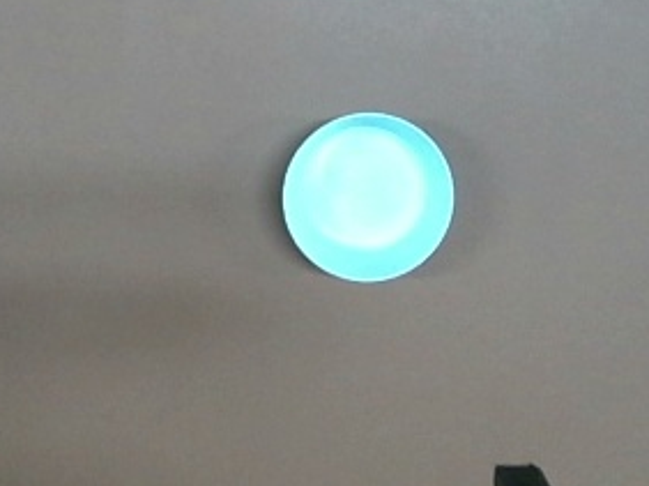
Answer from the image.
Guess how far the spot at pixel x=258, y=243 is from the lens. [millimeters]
The spot at pixel x=258, y=243 sits about 676mm away.
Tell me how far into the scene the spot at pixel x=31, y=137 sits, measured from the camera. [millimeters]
Estimated at 654mm.
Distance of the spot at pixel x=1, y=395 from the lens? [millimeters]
Maybe 698mm.
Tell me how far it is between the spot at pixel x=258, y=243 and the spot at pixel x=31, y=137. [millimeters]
188mm
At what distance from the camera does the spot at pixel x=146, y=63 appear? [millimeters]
I'd say 643mm.
